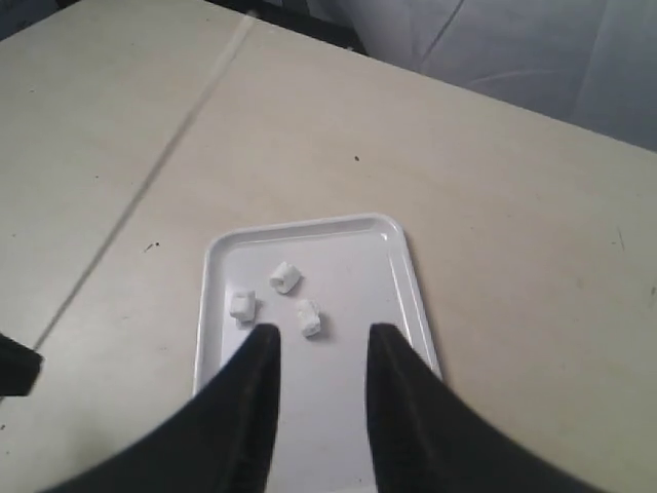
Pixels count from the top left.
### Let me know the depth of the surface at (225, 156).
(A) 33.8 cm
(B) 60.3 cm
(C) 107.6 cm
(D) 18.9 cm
B

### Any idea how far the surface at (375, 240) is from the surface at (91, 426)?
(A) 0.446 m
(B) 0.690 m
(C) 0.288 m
C

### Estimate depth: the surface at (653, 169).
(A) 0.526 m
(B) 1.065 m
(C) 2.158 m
A

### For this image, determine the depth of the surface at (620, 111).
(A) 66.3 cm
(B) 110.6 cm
A

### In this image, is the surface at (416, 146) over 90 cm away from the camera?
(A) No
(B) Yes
A

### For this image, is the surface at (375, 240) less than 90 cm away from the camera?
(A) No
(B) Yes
B

